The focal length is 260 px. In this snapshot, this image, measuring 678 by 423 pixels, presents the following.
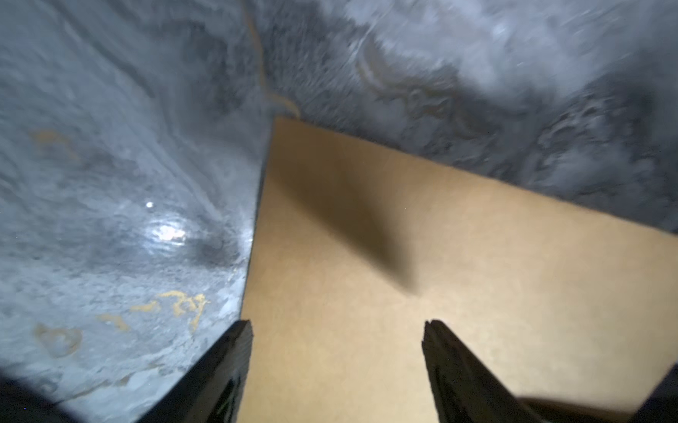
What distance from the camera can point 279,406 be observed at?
15.2 cm

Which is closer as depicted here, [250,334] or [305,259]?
[250,334]

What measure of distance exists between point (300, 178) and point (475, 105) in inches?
3.69

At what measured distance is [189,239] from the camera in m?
0.106

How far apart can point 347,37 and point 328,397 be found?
17.1 centimetres

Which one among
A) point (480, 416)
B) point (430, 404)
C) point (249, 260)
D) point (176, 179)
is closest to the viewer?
point (480, 416)

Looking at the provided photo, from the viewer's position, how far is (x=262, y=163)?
10.3cm

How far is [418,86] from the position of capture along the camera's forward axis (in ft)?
0.365

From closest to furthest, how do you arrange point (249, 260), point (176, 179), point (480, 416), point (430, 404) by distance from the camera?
point (480, 416)
point (176, 179)
point (249, 260)
point (430, 404)

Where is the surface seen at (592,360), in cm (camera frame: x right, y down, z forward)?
(12.4, 6.8, 13.0)

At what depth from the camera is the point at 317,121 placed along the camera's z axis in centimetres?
10.3

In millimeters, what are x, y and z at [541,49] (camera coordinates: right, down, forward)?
(103, -77, 124)

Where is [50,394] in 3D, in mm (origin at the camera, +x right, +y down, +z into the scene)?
(-120, 71, 113)

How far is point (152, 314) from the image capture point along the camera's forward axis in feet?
0.374

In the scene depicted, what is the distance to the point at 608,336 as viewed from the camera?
4.95 inches

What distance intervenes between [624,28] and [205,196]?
235 millimetres

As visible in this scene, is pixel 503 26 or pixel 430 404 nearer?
pixel 503 26

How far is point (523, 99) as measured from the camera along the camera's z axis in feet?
0.436

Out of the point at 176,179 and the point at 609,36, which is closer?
the point at 176,179

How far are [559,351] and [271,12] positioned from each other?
0.620ft

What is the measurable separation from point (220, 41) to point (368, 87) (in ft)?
0.186

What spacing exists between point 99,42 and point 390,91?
10.0cm

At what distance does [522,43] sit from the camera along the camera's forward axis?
0.120 m
